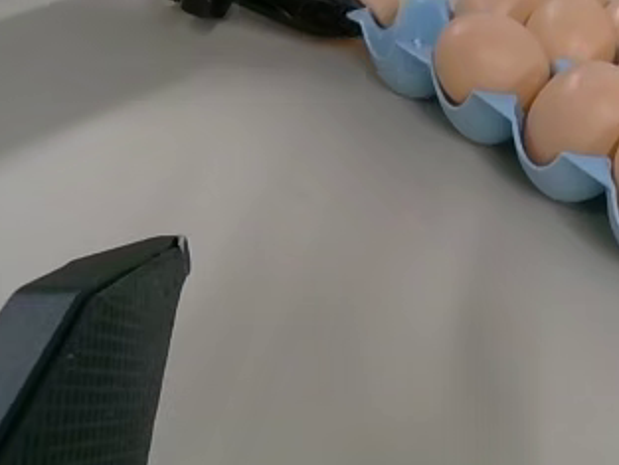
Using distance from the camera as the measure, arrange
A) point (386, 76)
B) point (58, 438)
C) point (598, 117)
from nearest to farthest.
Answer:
point (58, 438)
point (598, 117)
point (386, 76)

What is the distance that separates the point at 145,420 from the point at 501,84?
24.9cm

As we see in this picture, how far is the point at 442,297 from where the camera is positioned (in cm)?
25.3

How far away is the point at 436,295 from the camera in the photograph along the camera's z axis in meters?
0.254

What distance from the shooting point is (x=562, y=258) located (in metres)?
0.273

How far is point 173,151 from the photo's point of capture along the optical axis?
0.317m

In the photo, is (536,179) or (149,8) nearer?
(536,179)

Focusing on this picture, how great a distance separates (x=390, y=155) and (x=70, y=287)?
0.249 metres

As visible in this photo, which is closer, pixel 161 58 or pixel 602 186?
pixel 602 186

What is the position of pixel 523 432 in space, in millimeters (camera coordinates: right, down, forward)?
(59, 55, 212)

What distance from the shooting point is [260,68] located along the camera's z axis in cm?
37.6

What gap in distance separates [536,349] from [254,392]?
8.7 cm

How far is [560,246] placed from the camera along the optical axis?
0.912 ft

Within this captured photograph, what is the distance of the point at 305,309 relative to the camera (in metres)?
0.247

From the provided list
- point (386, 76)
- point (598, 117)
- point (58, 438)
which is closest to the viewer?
point (58, 438)

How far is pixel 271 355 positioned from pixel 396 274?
0.054 m

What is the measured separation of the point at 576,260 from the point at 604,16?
126mm

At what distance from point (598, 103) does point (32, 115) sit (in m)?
0.226

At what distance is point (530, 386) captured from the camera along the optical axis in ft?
0.736

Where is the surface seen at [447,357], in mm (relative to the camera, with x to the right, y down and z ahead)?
(42, 37, 232)

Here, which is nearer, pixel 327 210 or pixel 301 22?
pixel 327 210

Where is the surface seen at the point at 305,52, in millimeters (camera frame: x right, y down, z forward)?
(-2, -90, 391)

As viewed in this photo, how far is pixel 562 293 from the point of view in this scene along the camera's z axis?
0.258 m
